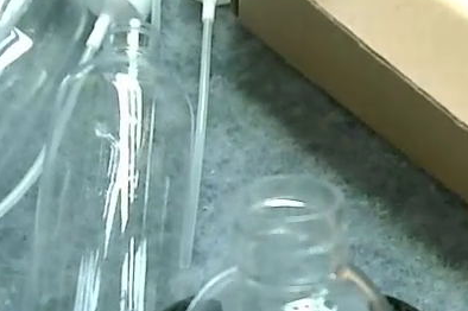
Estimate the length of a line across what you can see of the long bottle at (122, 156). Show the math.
Physical size ≈ 4.7 cm
Opposite edges: (48, 144), (187, 168)
Size in pixels = sqrt((187 - 48)^2 + (168 - 144)^2) = 141 px
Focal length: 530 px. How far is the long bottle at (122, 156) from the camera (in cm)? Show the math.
Distance from the camera = focal length * physical size / size in pixels = 530 * 4.7 / 141 = 17.7 cm
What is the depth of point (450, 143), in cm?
16.4
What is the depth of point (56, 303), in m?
0.166
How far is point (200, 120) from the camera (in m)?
0.190
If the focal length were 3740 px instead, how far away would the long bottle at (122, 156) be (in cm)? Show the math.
Distance from the camera = focal length * physical size / size in pixels = 3740 * 4.7 / 141 = 124.7 cm
